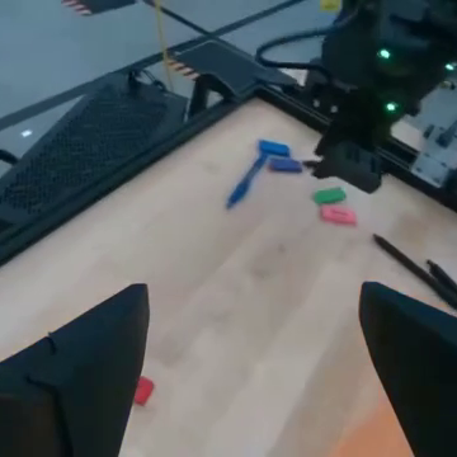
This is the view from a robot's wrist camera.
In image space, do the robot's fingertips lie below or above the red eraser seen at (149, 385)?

above

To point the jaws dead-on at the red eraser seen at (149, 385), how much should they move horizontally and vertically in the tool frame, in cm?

left 7.2 centimeters / down 19.3 centimeters

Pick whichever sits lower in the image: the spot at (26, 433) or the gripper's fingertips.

the spot at (26, 433)

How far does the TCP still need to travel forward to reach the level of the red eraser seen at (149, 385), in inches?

7.7 inches

